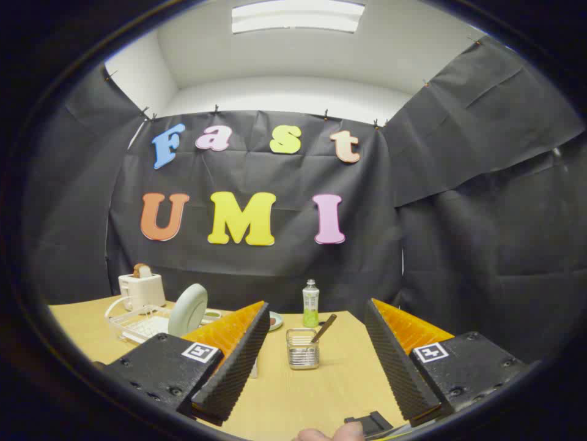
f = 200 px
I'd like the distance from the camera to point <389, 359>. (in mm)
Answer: Close to 72 millimeters.
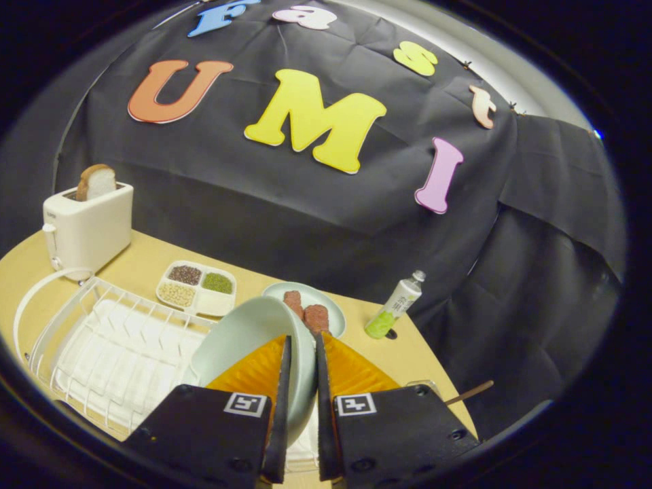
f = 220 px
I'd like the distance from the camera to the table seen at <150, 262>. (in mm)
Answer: Close to 410 millimeters.
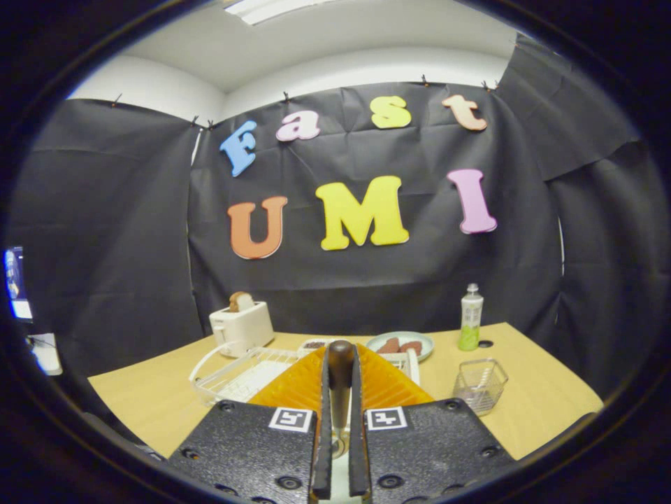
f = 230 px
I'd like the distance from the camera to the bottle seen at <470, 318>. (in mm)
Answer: Close to 490 millimeters.
